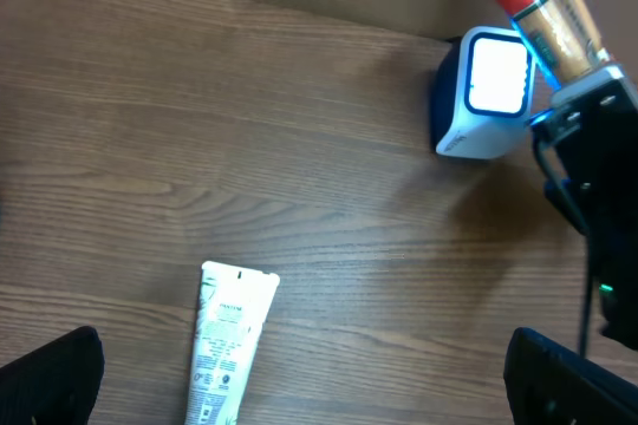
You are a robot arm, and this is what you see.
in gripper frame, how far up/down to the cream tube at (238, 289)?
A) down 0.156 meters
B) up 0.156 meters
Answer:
A)
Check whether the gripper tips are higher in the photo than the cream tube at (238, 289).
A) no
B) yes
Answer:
A)
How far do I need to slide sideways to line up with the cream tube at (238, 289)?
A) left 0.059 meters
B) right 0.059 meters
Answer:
A)
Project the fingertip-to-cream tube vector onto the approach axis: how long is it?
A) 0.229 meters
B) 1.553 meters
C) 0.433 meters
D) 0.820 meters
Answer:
A)
